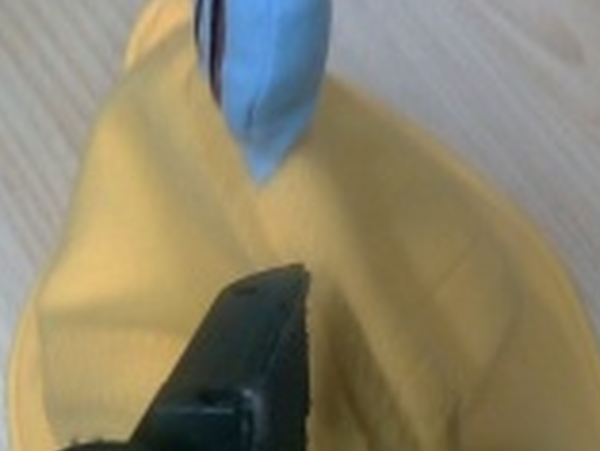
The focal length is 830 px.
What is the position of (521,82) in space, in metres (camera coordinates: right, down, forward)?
(0.071, -0.046, 0.265)

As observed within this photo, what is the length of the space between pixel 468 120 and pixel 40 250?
13.4 centimetres

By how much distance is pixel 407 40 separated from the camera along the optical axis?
0.877 ft

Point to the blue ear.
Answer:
[265, 21]

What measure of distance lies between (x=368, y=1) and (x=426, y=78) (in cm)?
3.1

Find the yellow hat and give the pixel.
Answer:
(345,315)

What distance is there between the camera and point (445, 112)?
26.2 centimetres

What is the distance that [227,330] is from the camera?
0.280ft

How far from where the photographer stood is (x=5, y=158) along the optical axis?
0.253m

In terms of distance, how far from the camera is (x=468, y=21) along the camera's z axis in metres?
0.270

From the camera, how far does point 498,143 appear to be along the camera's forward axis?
0.259m

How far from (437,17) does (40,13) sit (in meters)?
0.122

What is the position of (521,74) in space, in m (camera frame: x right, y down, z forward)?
(0.072, -0.048, 0.266)

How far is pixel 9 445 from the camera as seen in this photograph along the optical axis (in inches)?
8.95

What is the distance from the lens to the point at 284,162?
0.124 metres
